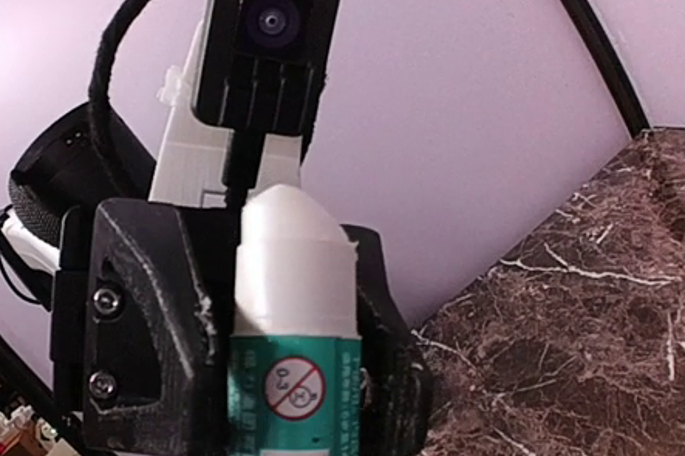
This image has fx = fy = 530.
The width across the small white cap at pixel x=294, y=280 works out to 1.9 cm.
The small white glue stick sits 7.8 cm from the camera.
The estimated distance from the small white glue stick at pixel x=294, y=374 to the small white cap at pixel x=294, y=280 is 1.4 cm.
